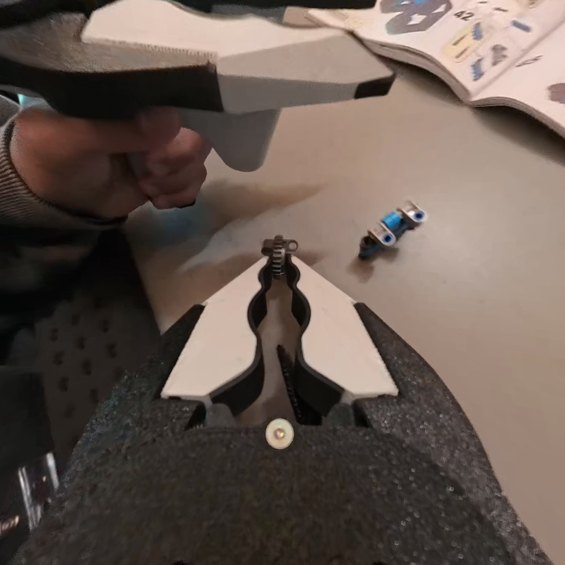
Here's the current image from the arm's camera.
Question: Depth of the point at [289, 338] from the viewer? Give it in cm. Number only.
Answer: 16.2

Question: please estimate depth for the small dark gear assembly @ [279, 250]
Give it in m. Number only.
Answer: 0.139

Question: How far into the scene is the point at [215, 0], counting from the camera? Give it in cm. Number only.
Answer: 10.0

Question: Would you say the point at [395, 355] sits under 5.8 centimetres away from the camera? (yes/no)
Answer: No.

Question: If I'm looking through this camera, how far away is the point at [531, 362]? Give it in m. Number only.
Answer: 0.125

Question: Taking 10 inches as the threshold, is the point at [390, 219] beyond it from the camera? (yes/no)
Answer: No.

